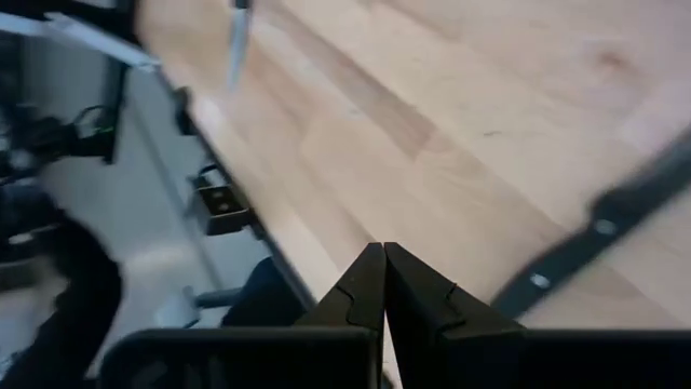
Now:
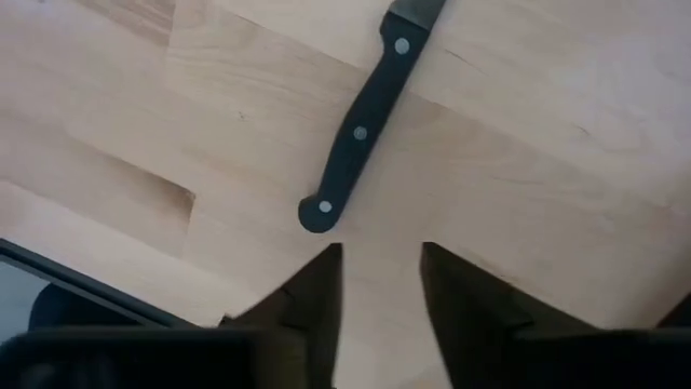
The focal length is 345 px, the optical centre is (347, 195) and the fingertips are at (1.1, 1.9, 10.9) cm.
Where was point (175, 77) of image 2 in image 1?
[412, 180]
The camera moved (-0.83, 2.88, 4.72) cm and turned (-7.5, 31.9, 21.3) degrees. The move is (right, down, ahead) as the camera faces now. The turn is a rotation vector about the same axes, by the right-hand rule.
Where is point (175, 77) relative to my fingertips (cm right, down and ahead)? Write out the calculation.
Same point in image 1: (412, 180)
Lens distortion: small
Without the rotation = (412, 180) rotated by (7.5, -31.9, -21.3) degrees = (197, 145)
Parallax in y = 145 − 77 = 68 px
Pixels from centre = 145 − 195 = -50 px
Depth = (focal length × move down − pixels from centre × move ahead) ÷ parallax = (345 × 2.88 − (-50) × 4.72) ÷ 68 = (993.6 − (-236)) ÷ 68 = 1229.6 ÷ 68 = 18.1 cm
Right of the camera = (x − centre x) × depth ÷ focal length = (175 − 347) × 18.1 ÷ 345 = -9.0 cm
Down from the camera = (y − centre y) × depth ÷ focal length = (77 − 195) × 18.1 ÷ 345 = -6.2 cm
From the fingertips = (right, down, depth) − fingertips = (-9.0, -6.2, 18.1) − (1.1, 1.9, 10.9) = (-10.1, -8.1, 7.2) cm
If I closed now, would that point be between the fingertips? no
